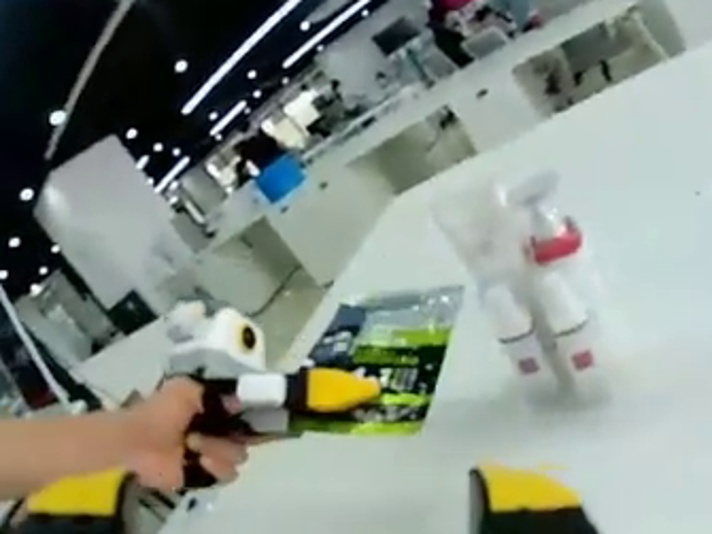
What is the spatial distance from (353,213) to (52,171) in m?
3.486

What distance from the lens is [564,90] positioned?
2.832 meters

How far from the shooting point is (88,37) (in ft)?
8.787

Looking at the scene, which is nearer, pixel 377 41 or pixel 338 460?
pixel 338 460

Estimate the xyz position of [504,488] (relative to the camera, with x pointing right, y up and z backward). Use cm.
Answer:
(3.8, -5.4, -9.6)

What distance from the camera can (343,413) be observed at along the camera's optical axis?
0.946ft

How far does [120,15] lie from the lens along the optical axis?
2.580m

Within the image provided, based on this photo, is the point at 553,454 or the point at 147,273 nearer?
the point at 553,454

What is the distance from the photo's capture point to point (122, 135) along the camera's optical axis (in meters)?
4.535

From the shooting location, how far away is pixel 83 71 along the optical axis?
9.634 ft

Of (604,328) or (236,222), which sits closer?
(604,328)

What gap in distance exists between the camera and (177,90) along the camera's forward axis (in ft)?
15.236

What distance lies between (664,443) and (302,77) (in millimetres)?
5099

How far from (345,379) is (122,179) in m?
4.523

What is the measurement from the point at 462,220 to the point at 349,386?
0.463 feet

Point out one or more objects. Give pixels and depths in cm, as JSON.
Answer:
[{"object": "red collar", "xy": [555, 241], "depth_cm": 28.3}]

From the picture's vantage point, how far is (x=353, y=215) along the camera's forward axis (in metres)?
2.922

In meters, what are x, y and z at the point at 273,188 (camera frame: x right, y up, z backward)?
(-0.595, 0.575, -3.167)
